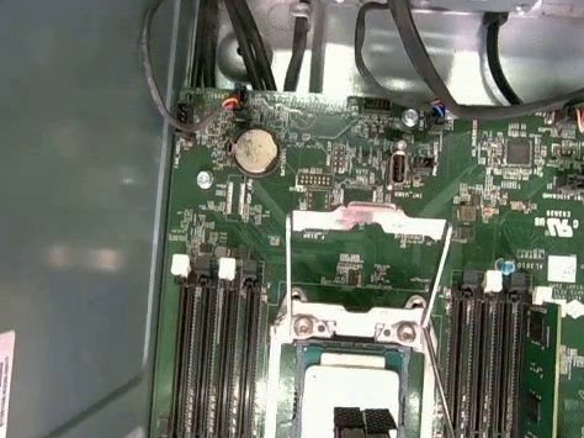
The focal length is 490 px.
> Looking at this photo, what's the depth of the cpu cover at <362, 219>? Answer in a sentence.
I'd say 22.5 centimeters.
> What distance separates the cpu cover at <362, 219> from the grey side wall at <56, 202>? Answer in a sentence.
They're about 12.8 centimeters apart.
> How far does the grey side wall at <56, 202> lie from the point of view of this shot? Tell me briefly.
14.6 centimeters or so.
> What's the z-distance of the surface at <383, 183> from the camera? Tell me briefly.
22.6 centimeters or so.
